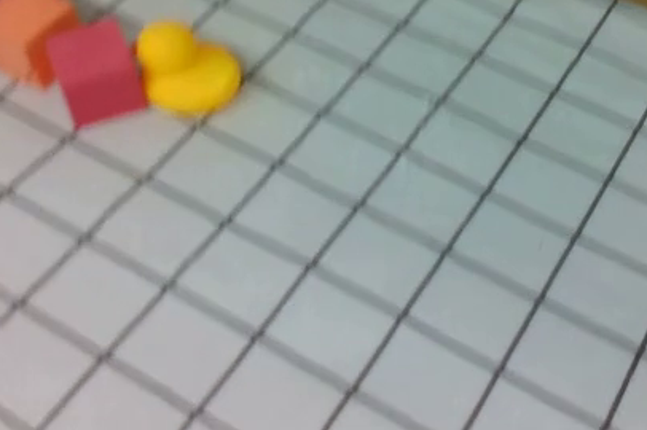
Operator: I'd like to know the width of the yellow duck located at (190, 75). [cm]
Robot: 5.1 cm
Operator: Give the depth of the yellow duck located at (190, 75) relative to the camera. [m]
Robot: 0.474 m
